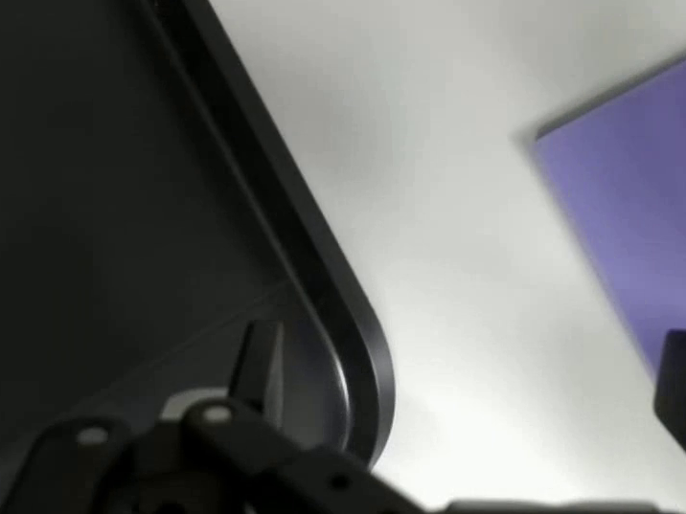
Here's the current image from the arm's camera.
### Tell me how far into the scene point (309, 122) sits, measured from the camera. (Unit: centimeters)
The depth is 24.6 cm.

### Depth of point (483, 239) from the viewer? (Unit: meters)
Approximately 0.231 m.

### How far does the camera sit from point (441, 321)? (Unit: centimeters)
Approximately 24.6 cm.

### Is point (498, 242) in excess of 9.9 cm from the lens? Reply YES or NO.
YES

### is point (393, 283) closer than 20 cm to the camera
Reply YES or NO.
NO

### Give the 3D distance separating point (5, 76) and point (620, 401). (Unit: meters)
~0.214 m

